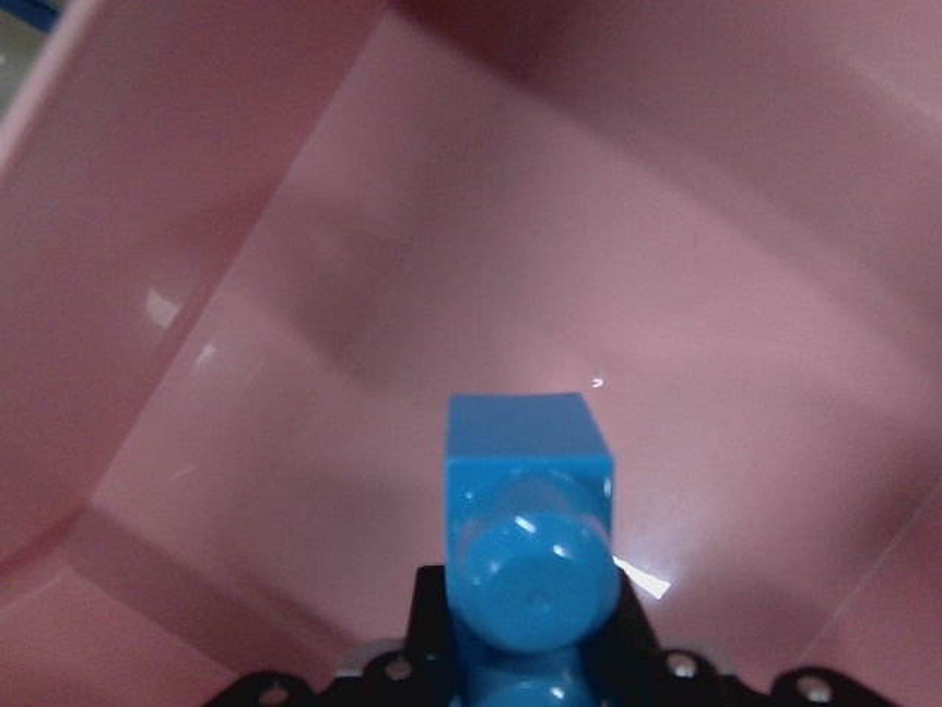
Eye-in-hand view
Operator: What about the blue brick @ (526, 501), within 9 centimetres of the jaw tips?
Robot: yes
